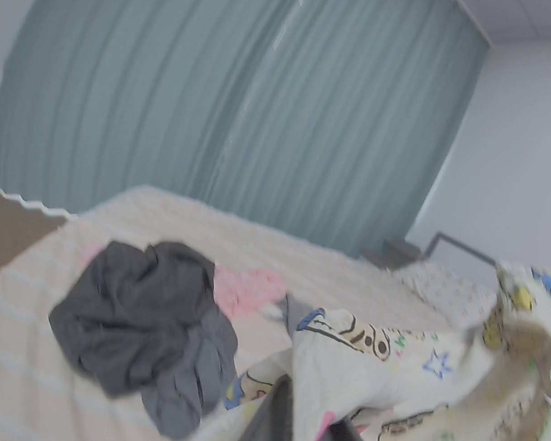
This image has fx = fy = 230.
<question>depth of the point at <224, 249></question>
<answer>76 centimeters.</answer>
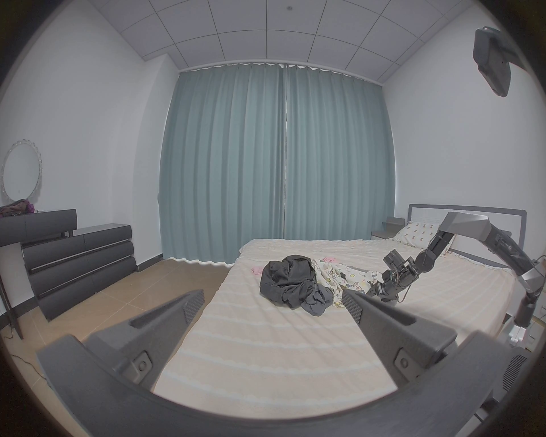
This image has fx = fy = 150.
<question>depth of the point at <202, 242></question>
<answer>177 centimeters.</answer>
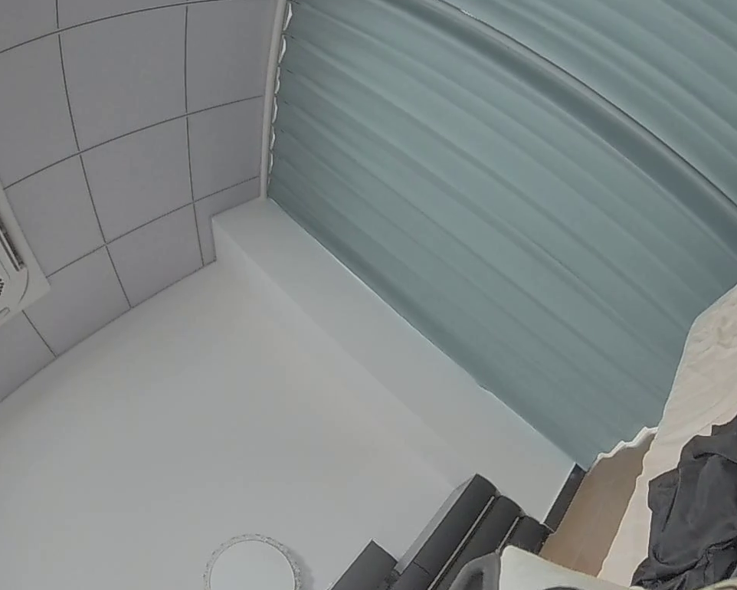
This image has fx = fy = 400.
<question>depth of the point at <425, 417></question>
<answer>210 centimeters.</answer>
